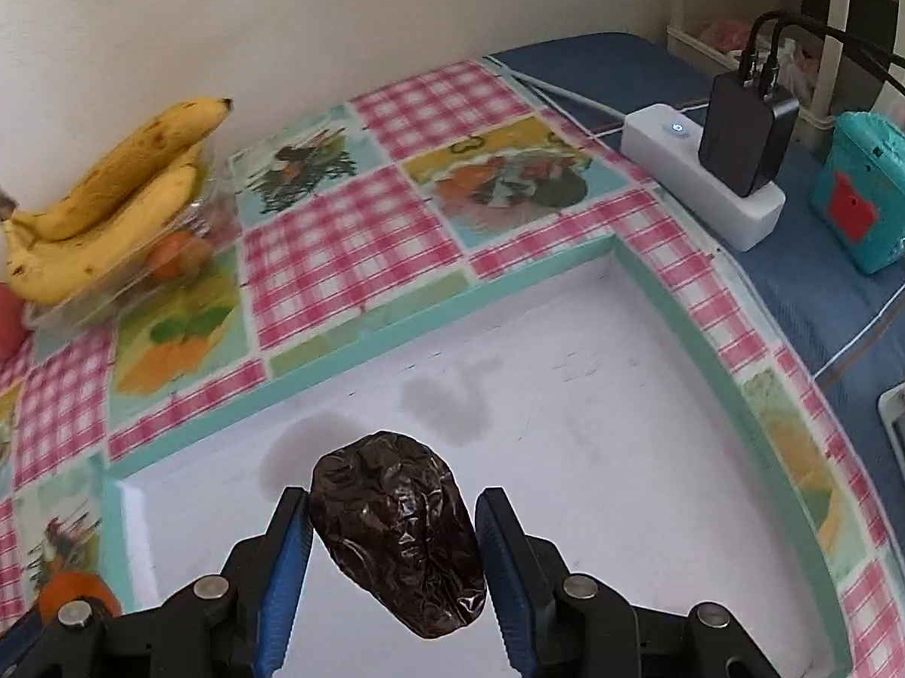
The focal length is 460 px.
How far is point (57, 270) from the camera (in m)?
0.260
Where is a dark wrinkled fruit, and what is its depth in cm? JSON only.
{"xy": [399, 542], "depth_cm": 9.9}
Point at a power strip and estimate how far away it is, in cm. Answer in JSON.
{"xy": [701, 183], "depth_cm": 21.1}
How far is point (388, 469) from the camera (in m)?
0.105
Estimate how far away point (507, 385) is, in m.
0.209
